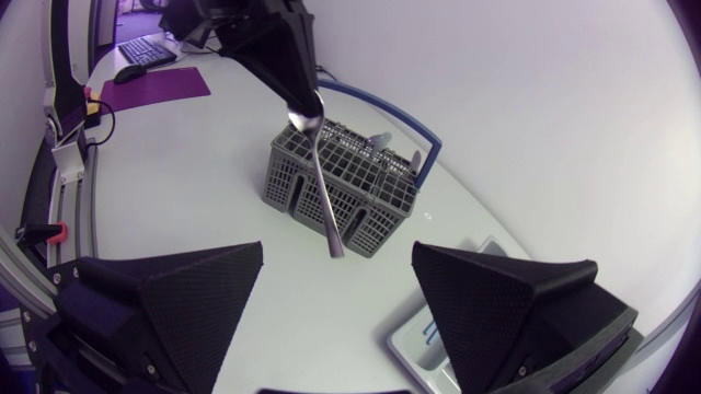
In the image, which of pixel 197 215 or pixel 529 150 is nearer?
pixel 197 215

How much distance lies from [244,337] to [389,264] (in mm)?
261

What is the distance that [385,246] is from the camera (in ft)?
1.416

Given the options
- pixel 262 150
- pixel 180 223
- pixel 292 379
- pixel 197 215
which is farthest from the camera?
pixel 262 150

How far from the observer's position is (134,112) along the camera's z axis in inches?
17.27

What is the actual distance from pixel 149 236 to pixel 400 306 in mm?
394

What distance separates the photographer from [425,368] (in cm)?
26.5

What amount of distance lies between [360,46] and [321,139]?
687 mm

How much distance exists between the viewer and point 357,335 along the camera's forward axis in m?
0.294

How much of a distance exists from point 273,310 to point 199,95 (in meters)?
0.587

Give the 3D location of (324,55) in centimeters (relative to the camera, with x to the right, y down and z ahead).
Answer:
(-7.1, -58.6, 102.1)

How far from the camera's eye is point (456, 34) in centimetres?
59.9

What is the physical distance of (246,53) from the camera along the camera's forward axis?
0.146 m

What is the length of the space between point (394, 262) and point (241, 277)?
36.8cm

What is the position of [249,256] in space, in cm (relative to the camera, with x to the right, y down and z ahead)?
(-3.5, 2.8, 8.9)

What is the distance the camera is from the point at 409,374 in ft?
0.865

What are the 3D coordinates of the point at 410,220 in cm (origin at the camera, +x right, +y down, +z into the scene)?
(14.7, 7.6, 50.8)

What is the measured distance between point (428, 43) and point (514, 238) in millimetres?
675

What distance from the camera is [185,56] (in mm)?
759

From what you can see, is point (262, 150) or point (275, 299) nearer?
point (275, 299)

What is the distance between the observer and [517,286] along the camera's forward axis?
42 mm

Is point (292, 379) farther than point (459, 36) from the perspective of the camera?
No

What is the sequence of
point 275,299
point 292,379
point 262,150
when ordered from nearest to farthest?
point 292,379 → point 275,299 → point 262,150
